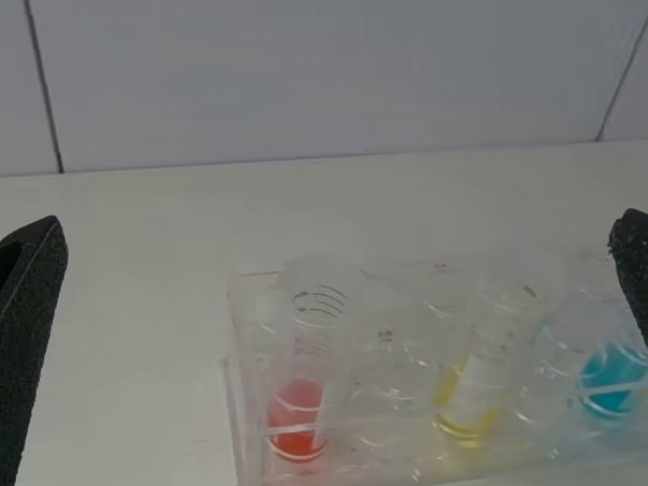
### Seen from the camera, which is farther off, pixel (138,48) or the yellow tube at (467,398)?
Pixel (138,48).

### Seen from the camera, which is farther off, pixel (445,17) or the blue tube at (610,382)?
Pixel (445,17).

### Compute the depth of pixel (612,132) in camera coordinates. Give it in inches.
21.6 in.

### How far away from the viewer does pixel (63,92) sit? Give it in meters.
0.424 m.

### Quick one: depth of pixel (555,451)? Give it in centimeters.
34.1 cm.

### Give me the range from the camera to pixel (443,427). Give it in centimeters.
33.6 cm.

